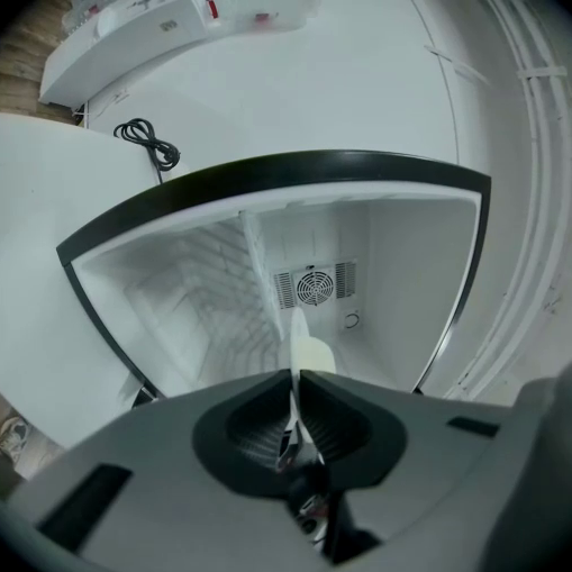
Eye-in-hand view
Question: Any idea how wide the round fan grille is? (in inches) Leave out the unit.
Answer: 3.1

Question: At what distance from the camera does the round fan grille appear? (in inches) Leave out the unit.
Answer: 14.0

